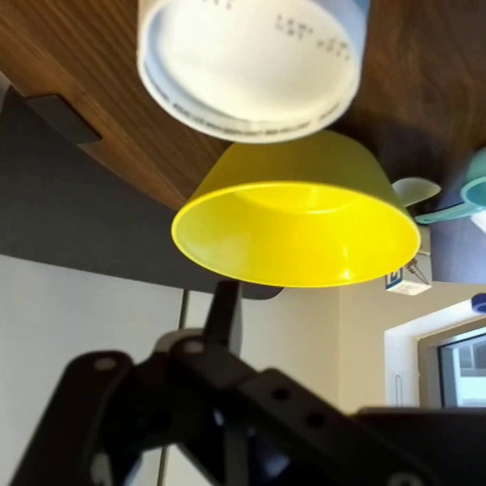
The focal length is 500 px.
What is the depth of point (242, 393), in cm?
9.1
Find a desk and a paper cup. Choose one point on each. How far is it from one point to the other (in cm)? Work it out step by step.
Desk: pixel (92, 57), depth ≈ 29.0 cm
Paper cup: pixel (252, 64), depth ≈ 14.3 cm
Offset across the image ≈ 11.8 cm
Depth offset = 29.0 − 14.3 = 14.7 cm
Total distance = √(offset across the image² + depth offset²) = √(11.8² + 14.7²) = 18.9 cm
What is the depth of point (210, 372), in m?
0.10
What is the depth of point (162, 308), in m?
1.69
